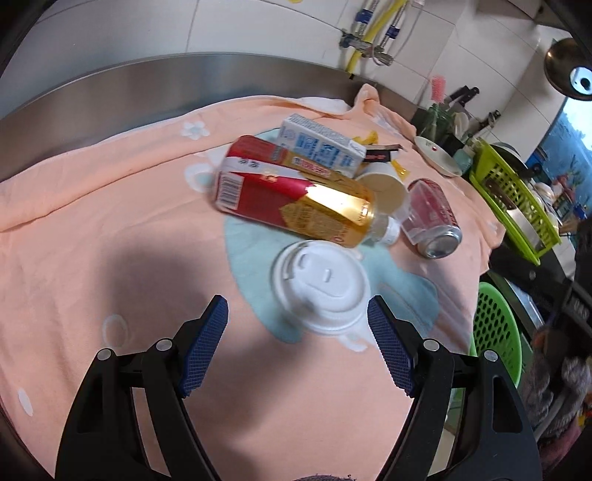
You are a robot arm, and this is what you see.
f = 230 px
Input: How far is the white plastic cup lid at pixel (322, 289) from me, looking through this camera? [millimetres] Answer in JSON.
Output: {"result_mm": 177}
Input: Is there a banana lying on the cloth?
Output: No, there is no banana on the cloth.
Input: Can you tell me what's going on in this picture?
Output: A black two-fingered gripper reaches over a peach-colored patterned cloth holding various pieces of packaging, with kitchen items and a tiled wall behind.
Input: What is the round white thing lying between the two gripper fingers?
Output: A plastic cup lid
